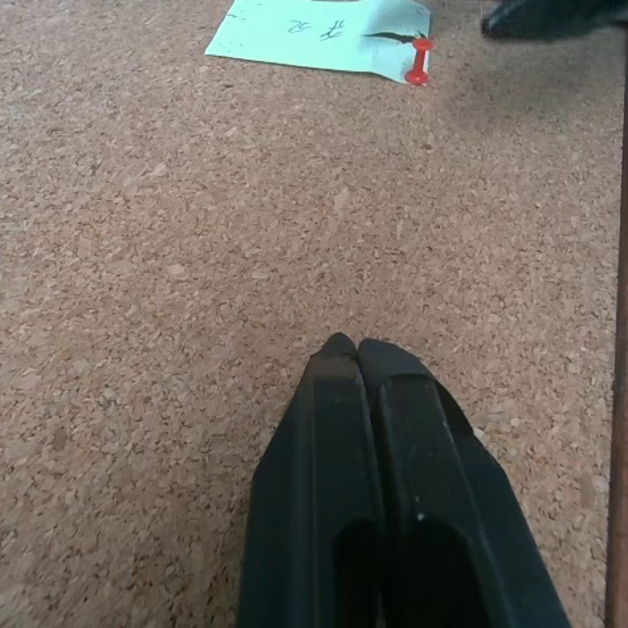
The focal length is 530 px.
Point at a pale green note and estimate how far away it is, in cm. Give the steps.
Position in the image: (268, 25)
Edges: (227, 14), (408, 40)
Apparent span = √((408 - 227)² + (40 - 14)²) = 183 px
Physical span ≈ 6.7 cm
Depth = focal length × physical span / apparent span = 530 × 6.7 / 183 = 19.4 cm
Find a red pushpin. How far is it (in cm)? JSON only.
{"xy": [415, 77], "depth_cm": 17.3}
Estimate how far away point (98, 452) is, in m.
0.093
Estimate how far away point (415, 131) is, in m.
0.155
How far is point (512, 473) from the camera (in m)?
0.095
